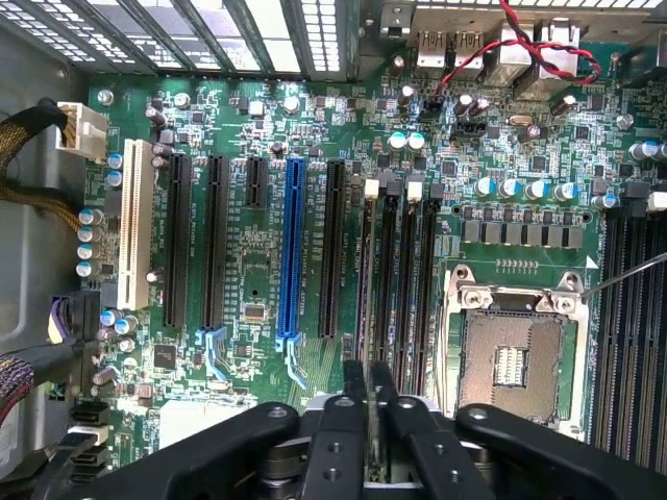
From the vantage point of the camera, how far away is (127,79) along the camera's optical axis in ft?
0.71

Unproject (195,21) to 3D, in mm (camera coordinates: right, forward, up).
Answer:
(-55, 164, 94)

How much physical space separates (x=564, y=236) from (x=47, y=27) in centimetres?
25.5

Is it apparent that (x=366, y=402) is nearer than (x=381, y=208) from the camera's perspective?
Yes

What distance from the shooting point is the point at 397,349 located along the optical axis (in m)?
0.21

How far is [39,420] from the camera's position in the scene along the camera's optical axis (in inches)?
8.38

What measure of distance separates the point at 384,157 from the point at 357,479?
0.17 meters

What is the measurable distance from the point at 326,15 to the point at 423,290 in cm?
13.2

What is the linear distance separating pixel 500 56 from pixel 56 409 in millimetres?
283

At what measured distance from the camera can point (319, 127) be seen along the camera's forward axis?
215mm

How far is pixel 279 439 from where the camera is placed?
9.7 cm

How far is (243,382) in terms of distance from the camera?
8.63 inches

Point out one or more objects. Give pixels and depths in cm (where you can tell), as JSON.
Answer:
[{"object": "green motherboard", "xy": [251, 261], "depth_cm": 21.8}, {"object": "ram", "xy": [373, 427]}]

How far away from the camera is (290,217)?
20.8 cm

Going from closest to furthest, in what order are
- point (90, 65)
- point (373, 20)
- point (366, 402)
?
point (366, 402), point (373, 20), point (90, 65)

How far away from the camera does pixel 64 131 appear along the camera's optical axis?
0.613 feet

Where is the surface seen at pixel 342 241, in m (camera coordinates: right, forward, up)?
(0.005, 0.213, 0.007)
